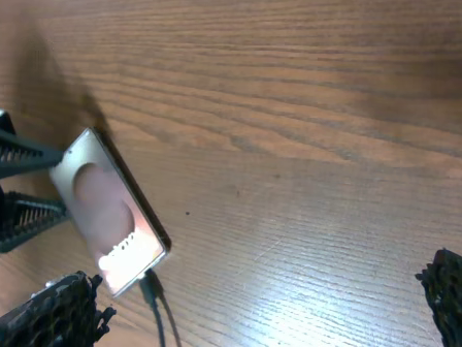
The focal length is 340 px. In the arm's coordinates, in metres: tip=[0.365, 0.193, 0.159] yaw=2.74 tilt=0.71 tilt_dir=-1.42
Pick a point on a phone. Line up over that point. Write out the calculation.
Phone: pixel (112, 216)
Going straight down, the gripper lands at: (344, 251)
Error right in the picture ~ -0.221 m
Error up in the picture ~ 0.026 m
Picture right, in the arm's axes = (cos(yaw), sin(yaw)) = (cos(2.74), sin(2.74)) = (-0.920, 0.391)
Picture up, in the arm's axes = (-sin(yaw), cos(yaw)) = (-0.391, -0.920)
Move = error right * picture right + error up * picture up = -0.221 * (-0.920, 0.391) + 0.026 * (-0.391, -0.920) = (0.193, -0.110) m
Goal = tip + move = (0.365, 0.193) + (0.193, -0.110) = (0.558, 0.083) m
Length of the move = sqrt(0.193**2 + (-0.110)**2) = 0.222 m
Lined up before the move (within 0.02 m)? 0.222 >= 0.02, so no
